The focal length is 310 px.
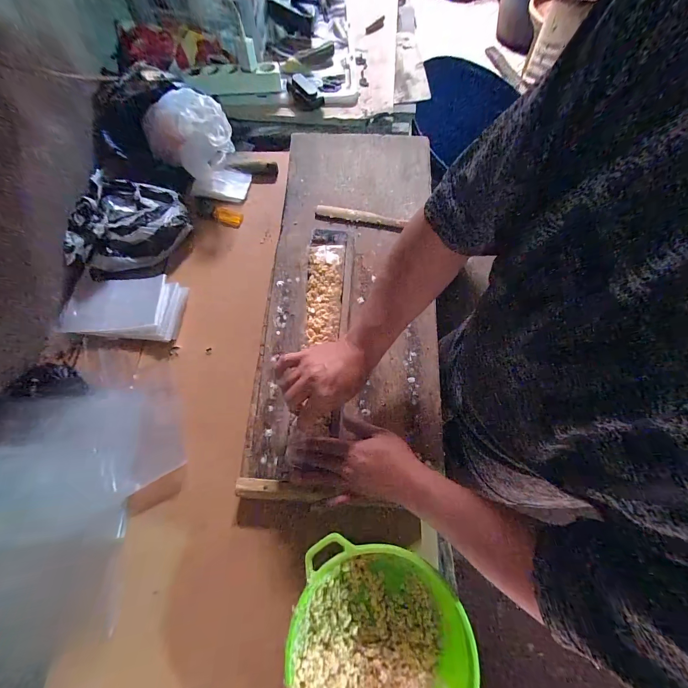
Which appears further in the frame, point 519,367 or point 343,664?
point 343,664

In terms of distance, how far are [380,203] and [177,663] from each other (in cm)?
81.6

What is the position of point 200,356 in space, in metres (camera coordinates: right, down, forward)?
(-0.268, 0.024, 0.572)

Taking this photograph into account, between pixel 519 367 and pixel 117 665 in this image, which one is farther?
pixel 117 665

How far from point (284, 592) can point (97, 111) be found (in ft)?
3.252

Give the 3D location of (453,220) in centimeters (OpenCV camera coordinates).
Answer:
(12.2, -13.7, 33.9)

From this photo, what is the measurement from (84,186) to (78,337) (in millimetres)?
317

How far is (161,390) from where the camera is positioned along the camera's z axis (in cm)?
55.4

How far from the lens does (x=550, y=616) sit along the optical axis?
0.872ft

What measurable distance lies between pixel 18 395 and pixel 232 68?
0.844 m

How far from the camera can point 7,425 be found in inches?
20.16

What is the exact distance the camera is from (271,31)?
33.21 inches

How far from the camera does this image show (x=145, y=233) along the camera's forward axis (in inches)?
24.05

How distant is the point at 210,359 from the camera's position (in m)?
0.579

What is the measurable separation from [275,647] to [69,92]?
102.4cm

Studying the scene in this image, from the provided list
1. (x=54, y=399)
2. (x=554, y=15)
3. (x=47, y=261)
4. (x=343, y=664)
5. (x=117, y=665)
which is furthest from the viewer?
(x=554, y=15)

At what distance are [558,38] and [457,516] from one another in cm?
218.6

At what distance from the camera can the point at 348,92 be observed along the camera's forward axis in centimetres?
77.9

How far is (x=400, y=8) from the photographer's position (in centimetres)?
95.6

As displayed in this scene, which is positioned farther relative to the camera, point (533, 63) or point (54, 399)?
point (533, 63)

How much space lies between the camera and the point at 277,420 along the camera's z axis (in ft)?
1.649

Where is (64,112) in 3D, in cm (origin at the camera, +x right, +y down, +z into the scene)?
(-51.9, -42.9, 56.7)

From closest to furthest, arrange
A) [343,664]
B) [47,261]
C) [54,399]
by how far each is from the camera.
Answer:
[343,664]
[54,399]
[47,261]
